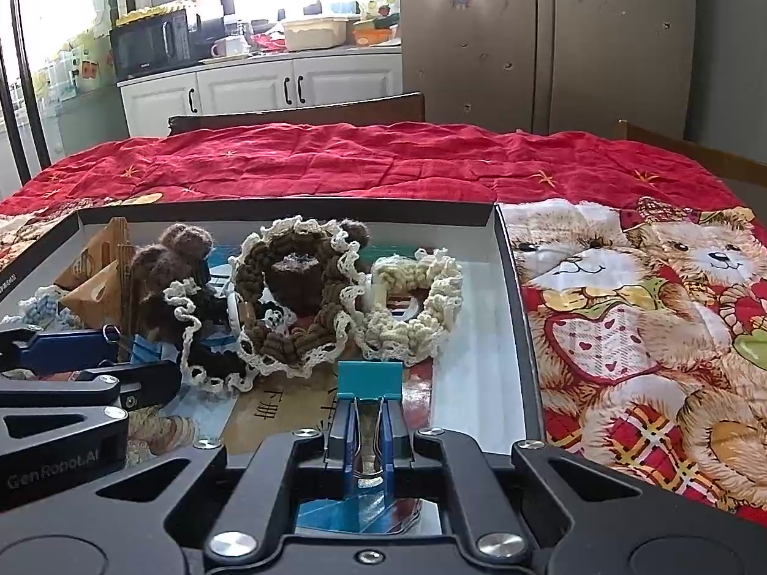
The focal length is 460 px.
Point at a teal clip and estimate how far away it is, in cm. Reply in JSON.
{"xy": [372, 378], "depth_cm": 16.6}
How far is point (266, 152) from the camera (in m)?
0.494
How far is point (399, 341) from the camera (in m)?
0.198
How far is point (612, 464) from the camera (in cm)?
15.5
